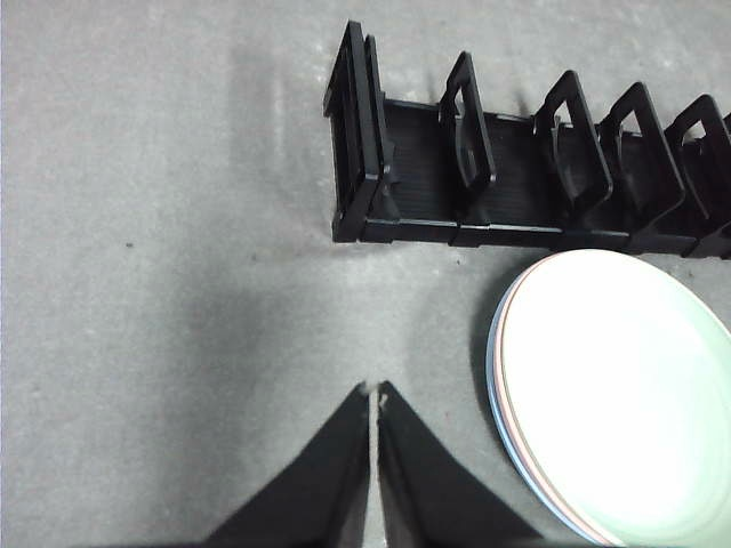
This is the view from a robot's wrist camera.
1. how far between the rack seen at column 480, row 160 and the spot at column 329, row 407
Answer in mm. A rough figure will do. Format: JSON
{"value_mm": 177}
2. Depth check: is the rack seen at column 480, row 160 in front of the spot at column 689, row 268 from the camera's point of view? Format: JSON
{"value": true}
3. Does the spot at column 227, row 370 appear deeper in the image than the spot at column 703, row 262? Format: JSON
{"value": false}
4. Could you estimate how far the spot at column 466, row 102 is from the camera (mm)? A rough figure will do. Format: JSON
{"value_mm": 343}
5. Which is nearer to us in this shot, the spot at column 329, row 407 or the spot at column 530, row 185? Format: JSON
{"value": "spot at column 329, row 407"}
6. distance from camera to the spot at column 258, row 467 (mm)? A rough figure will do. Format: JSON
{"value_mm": 283}
